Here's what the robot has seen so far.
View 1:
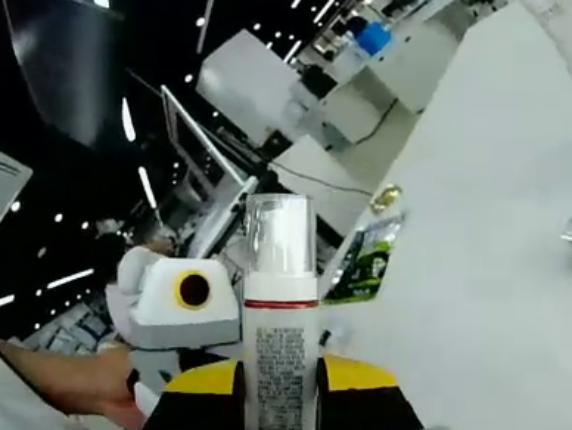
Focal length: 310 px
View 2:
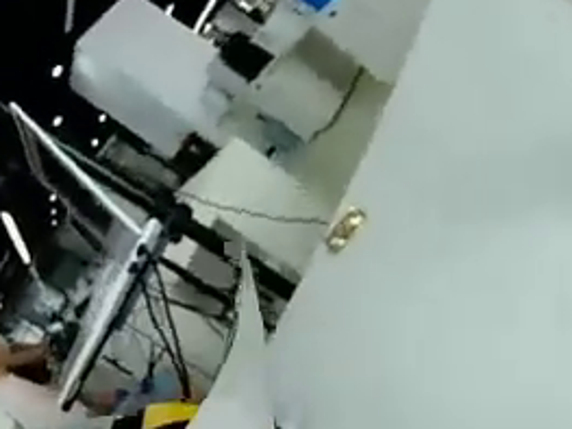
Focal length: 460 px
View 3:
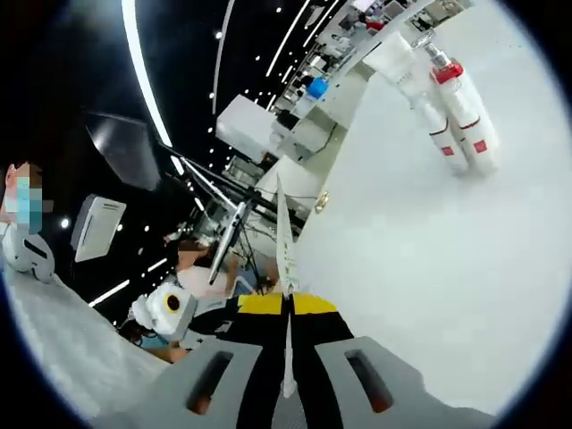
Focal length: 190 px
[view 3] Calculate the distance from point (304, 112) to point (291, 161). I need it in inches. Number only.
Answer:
63.5
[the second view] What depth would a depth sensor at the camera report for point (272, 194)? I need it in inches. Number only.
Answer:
87.2
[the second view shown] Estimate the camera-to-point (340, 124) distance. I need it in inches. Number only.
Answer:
143.0
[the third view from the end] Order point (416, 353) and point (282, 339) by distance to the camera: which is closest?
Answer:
point (282, 339)
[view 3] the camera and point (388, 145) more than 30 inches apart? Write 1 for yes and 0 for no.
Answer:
0
